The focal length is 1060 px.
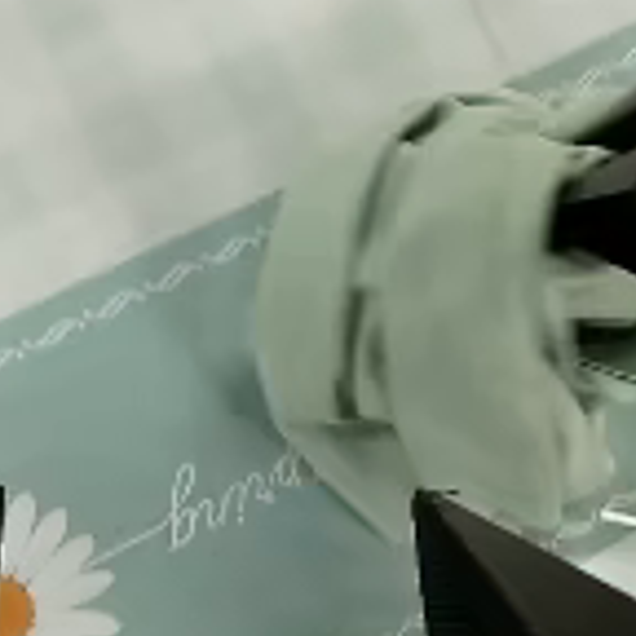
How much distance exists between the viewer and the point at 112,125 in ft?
1.826

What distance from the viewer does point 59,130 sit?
1.797ft

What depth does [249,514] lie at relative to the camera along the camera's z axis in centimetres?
54.9

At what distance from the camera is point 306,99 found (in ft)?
1.943

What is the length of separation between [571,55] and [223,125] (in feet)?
0.717

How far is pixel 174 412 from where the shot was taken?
1.787 feet

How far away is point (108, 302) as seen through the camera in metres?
0.543

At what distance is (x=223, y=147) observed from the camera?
1.882 feet

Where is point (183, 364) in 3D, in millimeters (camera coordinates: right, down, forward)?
(-70, 24, 550)

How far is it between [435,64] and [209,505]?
281 mm

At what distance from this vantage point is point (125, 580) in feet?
1.722

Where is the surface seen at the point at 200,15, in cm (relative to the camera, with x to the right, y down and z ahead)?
(-6.4, -16.5, 58.1)

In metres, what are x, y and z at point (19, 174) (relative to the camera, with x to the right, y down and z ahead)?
(-0.153, -0.074, 0.538)

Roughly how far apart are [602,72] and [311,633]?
1.211 ft

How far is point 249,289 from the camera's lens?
0.567 meters

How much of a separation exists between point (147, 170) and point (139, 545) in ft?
0.644

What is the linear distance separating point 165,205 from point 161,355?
8.0 cm

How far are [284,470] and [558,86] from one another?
0.920 feet
